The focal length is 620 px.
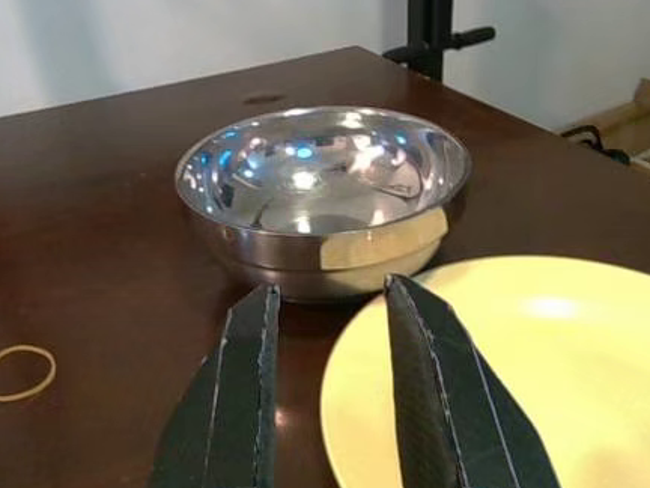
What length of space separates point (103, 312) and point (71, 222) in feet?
0.417

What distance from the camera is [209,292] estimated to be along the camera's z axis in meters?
0.358

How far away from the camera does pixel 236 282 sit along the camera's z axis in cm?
36.4

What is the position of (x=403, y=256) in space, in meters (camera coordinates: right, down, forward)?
(0.039, 0.006, 0.310)

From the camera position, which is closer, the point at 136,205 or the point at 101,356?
the point at 101,356

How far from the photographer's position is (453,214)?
0.322 metres

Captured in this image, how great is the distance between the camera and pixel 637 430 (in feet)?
0.866

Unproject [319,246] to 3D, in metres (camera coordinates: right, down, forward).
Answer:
(-0.003, 0.001, 0.295)

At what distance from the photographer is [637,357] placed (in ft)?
0.959

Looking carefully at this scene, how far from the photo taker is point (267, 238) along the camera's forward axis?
0.970 feet

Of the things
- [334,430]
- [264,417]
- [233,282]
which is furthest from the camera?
[233,282]

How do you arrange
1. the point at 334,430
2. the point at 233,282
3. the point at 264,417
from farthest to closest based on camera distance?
the point at 233,282 → the point at 334,430 → the point at 264,417

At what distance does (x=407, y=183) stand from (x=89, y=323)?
0.207m

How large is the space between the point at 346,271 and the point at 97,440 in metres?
0.140

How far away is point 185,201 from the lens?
328 mm

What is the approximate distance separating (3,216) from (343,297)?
0.302 m

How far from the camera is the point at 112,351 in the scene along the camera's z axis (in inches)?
12.63

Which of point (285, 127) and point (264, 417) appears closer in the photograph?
point (264, 417)

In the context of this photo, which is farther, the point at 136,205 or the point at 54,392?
the point at 136,205

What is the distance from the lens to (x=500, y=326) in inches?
12.40

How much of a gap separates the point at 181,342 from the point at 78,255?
0.427 feet

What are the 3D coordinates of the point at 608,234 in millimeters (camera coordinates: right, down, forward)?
(175, -7, 389)

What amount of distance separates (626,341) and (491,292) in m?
0.065
